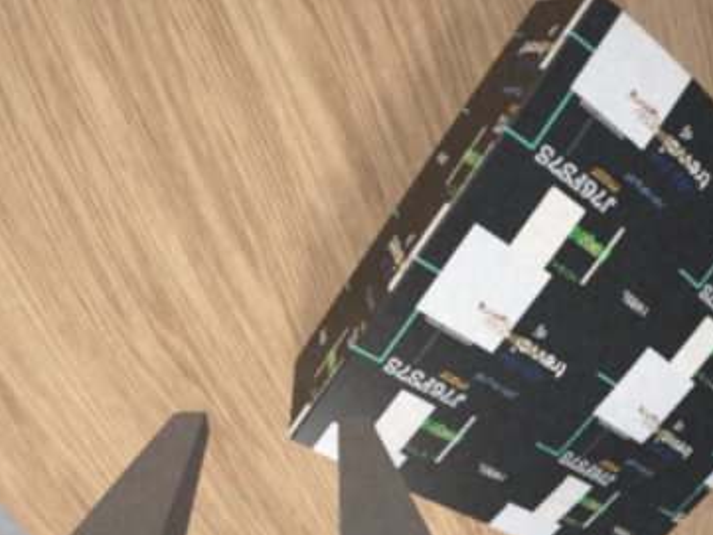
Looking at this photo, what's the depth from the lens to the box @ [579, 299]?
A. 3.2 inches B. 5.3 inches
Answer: B.
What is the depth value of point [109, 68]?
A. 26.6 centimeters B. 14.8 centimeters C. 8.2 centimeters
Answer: B.
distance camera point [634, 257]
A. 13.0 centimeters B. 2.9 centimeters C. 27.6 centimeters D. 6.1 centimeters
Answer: A.
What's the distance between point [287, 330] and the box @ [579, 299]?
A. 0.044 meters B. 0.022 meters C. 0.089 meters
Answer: C.
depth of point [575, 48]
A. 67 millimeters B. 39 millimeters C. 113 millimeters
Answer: C.
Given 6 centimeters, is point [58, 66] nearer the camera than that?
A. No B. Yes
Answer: A.
